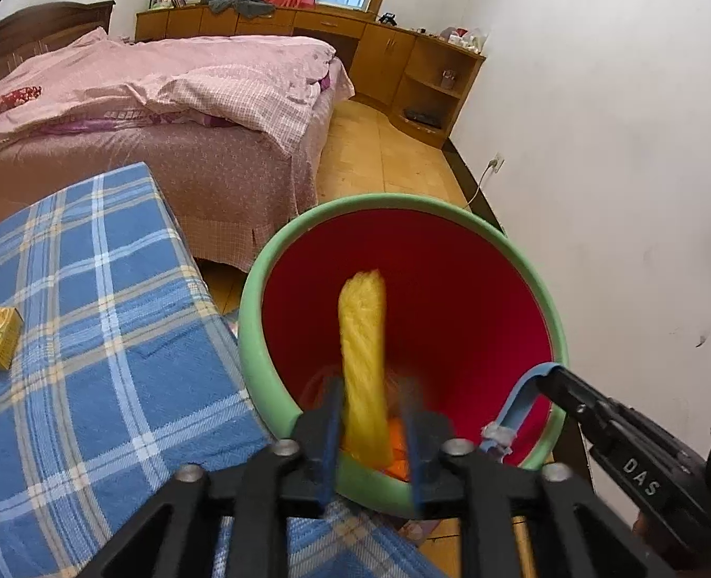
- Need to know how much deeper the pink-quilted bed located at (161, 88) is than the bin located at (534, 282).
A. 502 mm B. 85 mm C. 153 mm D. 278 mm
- D.
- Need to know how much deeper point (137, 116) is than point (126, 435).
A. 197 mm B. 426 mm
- B.
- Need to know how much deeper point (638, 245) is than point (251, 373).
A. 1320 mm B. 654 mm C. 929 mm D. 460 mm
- D.
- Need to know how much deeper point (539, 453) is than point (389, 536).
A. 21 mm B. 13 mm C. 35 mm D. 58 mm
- C.
